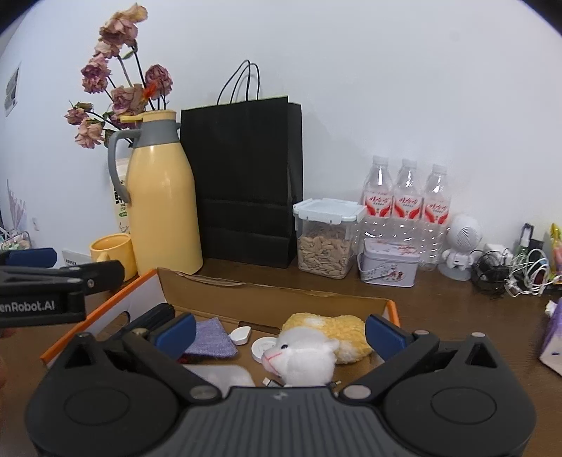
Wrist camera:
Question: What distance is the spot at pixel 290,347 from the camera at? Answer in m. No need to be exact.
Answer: 0.21 m.

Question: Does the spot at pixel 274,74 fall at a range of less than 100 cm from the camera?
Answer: Yes.

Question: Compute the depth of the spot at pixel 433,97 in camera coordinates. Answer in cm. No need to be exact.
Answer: 40 cm.

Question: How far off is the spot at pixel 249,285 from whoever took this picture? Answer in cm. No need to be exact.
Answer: 32 cm.

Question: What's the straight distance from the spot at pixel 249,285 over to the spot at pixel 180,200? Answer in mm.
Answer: 215 mm.

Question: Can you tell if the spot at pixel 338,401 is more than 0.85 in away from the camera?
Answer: Yes.

